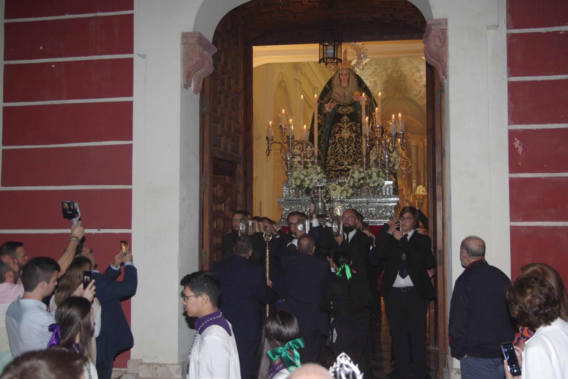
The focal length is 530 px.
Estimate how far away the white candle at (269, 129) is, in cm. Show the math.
Edges: (270, 121), (269, 138)
Physical size ≈ 27.6 cm
Apparent size = √((270 − 269)² + (138 − 121)²) = 17 px
Depth = focal length × physical size / apparent size = 530 × 27.6 / 17 = 860.5 cm
